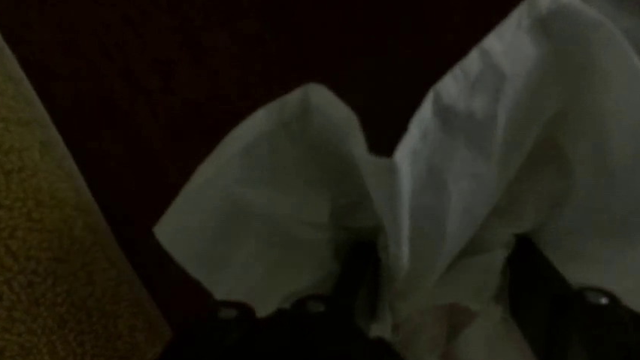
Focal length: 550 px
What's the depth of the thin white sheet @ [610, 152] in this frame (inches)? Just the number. 5.4
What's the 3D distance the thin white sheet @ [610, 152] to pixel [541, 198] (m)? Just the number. 0.020
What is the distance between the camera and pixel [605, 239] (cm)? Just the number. 14.3
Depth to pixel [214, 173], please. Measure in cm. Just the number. 13.5
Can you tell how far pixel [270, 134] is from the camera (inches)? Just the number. 5.3
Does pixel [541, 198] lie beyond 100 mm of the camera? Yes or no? Yes.
